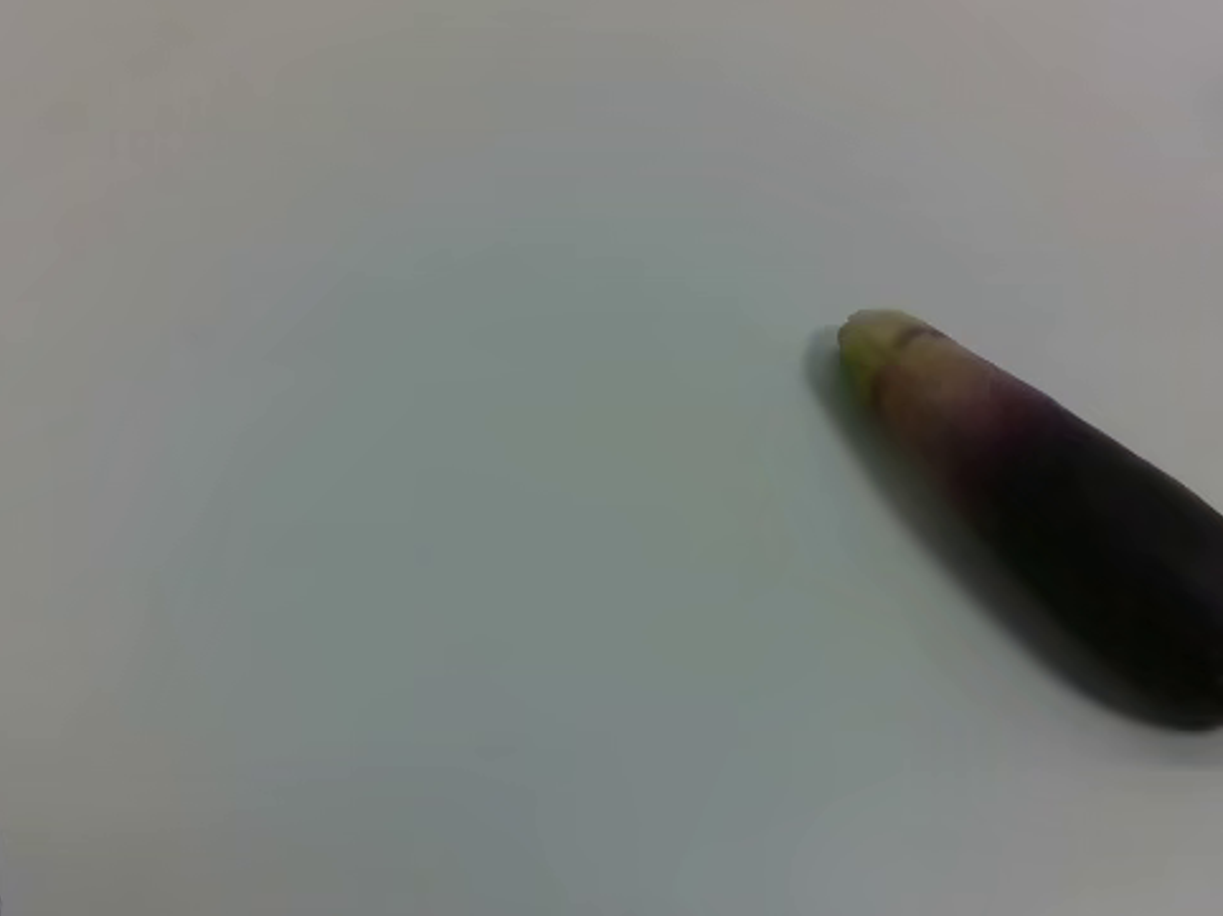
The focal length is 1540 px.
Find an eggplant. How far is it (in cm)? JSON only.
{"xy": [1084, 526], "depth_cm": 39.2}
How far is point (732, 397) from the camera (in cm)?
44.9
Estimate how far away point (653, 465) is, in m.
0.434
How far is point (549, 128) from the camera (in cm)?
50.6
